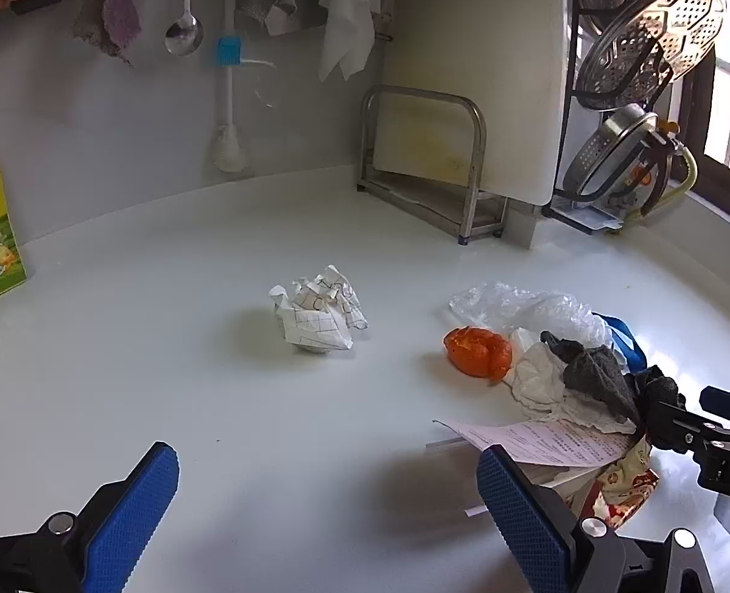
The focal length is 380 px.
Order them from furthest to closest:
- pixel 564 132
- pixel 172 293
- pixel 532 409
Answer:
pixel 564 132 → pixel 172 293 → pixel 532 409

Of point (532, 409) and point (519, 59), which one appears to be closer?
point (532, 409)

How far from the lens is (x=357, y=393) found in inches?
8.77

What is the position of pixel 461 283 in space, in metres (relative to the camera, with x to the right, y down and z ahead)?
(0.092, -0.014, 0.349)

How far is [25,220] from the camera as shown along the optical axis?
29.8 centimetres

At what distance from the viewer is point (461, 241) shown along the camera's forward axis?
42.5 cm

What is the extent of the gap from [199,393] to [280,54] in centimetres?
41.9

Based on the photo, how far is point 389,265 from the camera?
1.201ft

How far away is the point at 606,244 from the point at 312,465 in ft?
1.896

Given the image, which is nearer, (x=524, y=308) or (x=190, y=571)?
(x=190, y=571)

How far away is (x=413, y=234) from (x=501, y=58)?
23.8cm

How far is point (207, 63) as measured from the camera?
35.5 cm

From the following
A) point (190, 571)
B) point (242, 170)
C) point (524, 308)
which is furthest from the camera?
point (242, 170)

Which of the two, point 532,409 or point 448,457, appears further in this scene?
point 532,409

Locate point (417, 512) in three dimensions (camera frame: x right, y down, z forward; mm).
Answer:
(28, 103, 158)

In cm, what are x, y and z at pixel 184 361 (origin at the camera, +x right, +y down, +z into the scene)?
(-12.3, 4.2, 23.1)

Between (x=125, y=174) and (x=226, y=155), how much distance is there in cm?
12.9

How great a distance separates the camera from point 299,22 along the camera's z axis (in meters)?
0.372

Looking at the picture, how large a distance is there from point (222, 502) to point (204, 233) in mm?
335

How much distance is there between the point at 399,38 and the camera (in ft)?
1.429

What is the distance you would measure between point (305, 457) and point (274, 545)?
0.052 meters

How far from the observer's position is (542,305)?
0.250 metres

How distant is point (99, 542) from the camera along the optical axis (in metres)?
0.050
